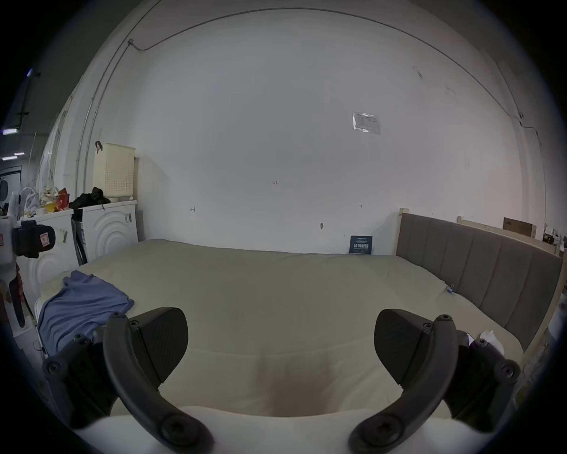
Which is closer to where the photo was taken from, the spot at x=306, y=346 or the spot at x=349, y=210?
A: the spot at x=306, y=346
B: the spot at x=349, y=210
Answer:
A
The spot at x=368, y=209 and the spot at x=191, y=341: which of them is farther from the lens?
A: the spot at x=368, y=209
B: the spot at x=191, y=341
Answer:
A
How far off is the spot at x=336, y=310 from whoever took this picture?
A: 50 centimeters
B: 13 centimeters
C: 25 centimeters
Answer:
A
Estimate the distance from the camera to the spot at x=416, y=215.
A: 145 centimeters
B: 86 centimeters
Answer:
B
